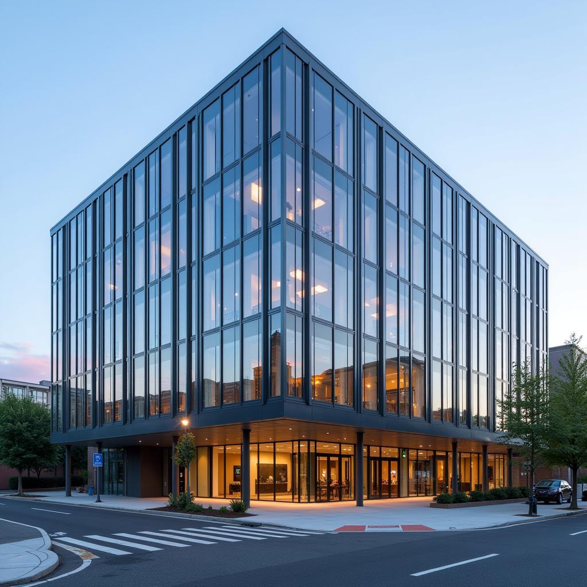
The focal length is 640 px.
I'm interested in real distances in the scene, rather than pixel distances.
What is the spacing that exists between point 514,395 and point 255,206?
34.7m

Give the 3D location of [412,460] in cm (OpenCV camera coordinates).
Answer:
(957, 1340, 5134)

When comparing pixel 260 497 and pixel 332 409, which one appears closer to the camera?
pixel 332 409

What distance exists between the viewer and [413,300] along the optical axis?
42.4m

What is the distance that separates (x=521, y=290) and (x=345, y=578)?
51914 millimetres

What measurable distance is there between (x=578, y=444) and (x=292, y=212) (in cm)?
2468

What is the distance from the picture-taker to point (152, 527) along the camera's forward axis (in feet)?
83.4

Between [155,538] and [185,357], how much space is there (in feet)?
56.3

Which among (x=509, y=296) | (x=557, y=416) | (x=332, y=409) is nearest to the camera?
(x=332, y=409)

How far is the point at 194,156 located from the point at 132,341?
44.9ft

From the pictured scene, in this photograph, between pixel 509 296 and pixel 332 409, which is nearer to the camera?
pixel 332 409

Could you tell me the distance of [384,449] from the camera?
48.2 metres

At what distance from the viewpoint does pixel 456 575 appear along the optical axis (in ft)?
44.4

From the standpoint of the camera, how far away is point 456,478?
47.6 metres

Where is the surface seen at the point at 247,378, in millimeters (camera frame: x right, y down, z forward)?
(-2298, 4263, 32156)

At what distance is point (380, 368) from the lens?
3781cm

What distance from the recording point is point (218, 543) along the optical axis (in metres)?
19.7

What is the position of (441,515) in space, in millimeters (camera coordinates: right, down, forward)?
(7286, 10921, 31359)

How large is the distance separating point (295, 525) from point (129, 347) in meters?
22.5

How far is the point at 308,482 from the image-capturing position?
39656mm

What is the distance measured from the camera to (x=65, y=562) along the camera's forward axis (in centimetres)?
1650

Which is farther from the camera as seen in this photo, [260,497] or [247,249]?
[260,497]

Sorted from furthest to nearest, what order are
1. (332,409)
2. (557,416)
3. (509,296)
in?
(509,296) → (557,416) → (332,409)
